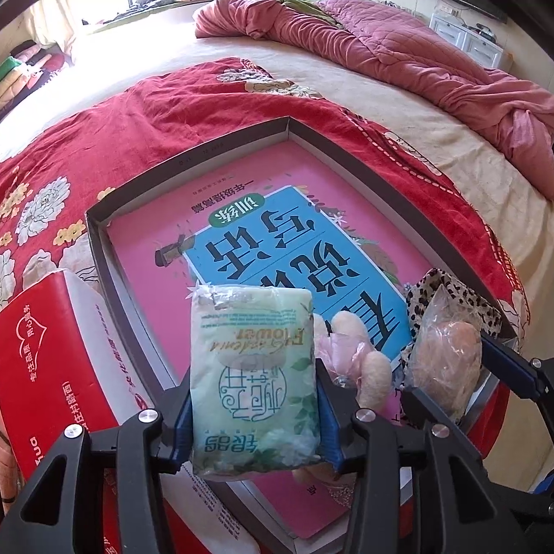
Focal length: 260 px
Edge to edge, the pale green tissue pack at (x=253, y=375) spans 2 in.
Looking at the pink plush toy at (x=351, y=345) and the shallow grey-rimmed box at (x=193, y=154), what sits nearer the lens is the pink plush toy.
The camera is separated from the pale green tissue pack at (x=253, y=375) by 4 in.
